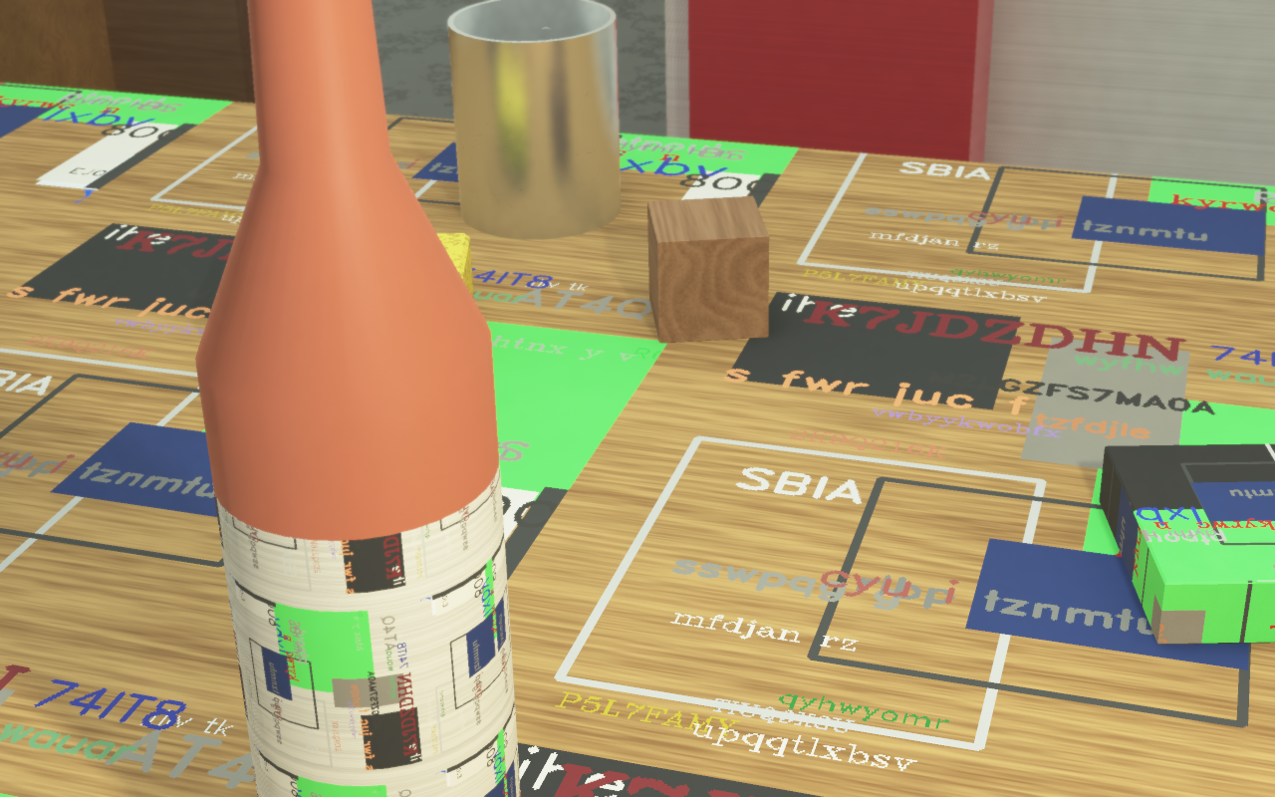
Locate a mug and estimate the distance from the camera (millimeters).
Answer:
(536, 117), 1006 millimeters

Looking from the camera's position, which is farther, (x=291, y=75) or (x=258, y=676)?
(x=258, y=676)

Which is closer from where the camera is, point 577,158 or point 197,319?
point 197,319

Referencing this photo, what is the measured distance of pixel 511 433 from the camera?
83.9 centimetres

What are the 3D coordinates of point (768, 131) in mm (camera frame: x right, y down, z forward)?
(145, -296, 2092)

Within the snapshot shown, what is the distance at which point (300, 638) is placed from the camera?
48.8cm

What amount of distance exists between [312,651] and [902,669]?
0.849ft

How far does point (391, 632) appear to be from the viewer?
1.597 feet

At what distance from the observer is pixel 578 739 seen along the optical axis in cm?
64.2

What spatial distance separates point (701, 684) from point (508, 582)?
0.329 feet

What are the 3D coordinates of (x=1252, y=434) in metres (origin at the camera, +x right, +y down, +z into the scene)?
(0.267, 0.016, 0.823)

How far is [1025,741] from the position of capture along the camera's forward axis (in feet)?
2.085

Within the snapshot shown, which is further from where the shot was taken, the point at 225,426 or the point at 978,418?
the point at 978,418

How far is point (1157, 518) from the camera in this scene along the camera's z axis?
27.97 inches

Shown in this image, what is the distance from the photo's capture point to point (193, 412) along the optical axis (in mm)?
863

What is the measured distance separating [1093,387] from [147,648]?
0.435 m

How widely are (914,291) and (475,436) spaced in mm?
520

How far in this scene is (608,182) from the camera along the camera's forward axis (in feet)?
3.436
